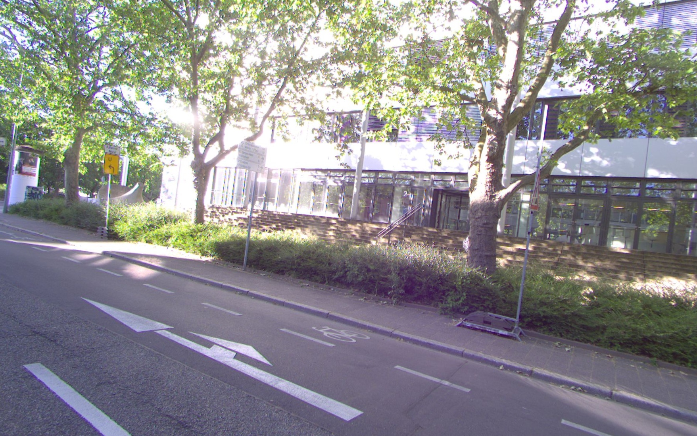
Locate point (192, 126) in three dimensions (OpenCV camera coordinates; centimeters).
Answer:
(-661, -375, 1710)

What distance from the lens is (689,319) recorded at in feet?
21.4

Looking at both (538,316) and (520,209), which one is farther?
(520,209)

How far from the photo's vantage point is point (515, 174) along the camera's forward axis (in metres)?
19.8

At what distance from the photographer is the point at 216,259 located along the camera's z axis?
1255cm

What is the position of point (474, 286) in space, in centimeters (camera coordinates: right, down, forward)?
(262, 136, 797)

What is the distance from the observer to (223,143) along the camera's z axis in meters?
15.8

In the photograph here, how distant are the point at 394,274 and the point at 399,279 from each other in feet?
0.55

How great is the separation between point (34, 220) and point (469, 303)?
2195 centimetres

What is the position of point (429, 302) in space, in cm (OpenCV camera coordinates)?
(179, 180, 855)

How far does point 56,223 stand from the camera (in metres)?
18.7

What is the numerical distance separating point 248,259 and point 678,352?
10.0m

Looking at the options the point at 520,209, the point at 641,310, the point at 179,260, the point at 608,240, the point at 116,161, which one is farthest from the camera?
the point at 520,209

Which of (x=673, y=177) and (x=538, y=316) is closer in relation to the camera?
(x=538, y=316)

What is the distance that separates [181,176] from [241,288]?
2335 cm

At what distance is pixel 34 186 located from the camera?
27.7 metres

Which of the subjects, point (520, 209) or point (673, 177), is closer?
point (673, 177)

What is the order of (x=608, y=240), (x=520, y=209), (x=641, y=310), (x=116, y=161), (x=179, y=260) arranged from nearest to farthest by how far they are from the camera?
(x=641, y=310) < (x=179, y=260) < (x=116, y=161) < (x=608, y=240) < (x=520, y=209)

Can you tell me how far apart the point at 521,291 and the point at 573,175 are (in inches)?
519

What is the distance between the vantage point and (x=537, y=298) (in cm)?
745

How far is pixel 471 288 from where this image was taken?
7966 mm

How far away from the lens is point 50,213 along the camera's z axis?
759 inches

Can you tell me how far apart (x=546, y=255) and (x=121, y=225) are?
52.6ft
